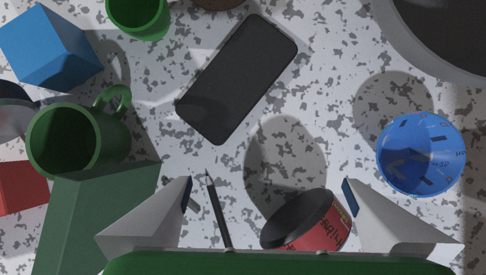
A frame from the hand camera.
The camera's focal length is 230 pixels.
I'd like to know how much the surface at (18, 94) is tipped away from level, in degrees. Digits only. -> 89
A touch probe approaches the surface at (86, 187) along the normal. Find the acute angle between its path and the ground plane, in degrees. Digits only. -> 0
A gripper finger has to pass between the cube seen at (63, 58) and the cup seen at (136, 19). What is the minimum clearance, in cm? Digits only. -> 4.8
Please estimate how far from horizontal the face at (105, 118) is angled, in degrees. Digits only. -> 87
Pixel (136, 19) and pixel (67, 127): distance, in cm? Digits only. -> 14.6
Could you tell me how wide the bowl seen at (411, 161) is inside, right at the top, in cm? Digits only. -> 7.8
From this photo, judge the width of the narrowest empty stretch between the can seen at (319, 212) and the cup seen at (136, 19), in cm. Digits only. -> 23.2
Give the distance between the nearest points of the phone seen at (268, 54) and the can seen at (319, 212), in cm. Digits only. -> 9.6
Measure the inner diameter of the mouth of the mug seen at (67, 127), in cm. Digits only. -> 6.4
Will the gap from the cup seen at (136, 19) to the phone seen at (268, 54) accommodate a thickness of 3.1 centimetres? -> yes
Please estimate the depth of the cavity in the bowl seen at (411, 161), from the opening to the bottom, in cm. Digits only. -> 3.9
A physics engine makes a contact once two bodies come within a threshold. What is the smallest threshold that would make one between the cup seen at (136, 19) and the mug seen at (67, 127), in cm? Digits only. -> 5.3
